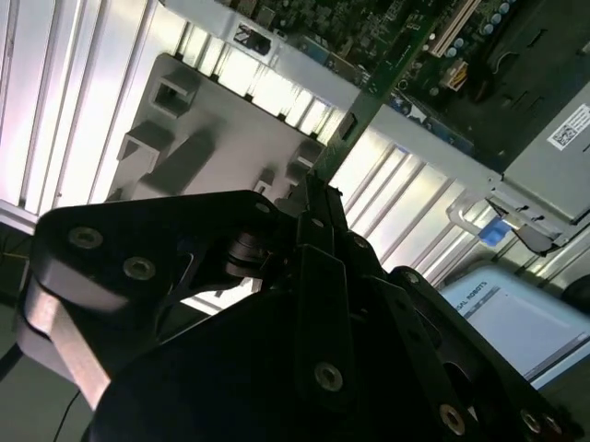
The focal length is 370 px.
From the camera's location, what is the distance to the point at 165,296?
7.2cm

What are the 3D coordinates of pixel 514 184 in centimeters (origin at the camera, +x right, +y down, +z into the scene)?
(14.3, -2.2, 23.4)

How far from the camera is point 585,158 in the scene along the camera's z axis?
0.732ft

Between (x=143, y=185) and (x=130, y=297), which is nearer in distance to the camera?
(x=130, y=297)

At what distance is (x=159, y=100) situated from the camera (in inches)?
13.87

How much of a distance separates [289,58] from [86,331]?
0.583 ft

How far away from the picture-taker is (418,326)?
0.090m

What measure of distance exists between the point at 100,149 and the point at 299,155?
23.8 centimetres

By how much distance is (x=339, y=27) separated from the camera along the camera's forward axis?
0.326 meters

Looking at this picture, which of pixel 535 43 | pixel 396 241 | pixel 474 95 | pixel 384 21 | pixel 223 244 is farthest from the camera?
pixel 396 241

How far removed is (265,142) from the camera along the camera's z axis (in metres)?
0.398

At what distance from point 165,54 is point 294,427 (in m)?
0.383

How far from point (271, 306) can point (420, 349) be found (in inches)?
1.37

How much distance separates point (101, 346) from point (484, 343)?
97mm

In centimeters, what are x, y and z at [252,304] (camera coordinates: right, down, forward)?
(-0.9, 1.9, 8.2)

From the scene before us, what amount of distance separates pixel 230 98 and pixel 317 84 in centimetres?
19.3

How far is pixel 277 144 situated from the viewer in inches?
15.65

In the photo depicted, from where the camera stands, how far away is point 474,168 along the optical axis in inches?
8.93

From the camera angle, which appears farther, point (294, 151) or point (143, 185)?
point (294, 151)

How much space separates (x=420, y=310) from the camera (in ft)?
0.375

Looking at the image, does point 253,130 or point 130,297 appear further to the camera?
point 253,130

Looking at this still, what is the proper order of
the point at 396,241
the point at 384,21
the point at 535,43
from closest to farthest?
the point at 535,43
the point at 384,21
the point at 396,241

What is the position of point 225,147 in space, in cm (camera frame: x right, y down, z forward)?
(-7.5, -7.8, 40.3)
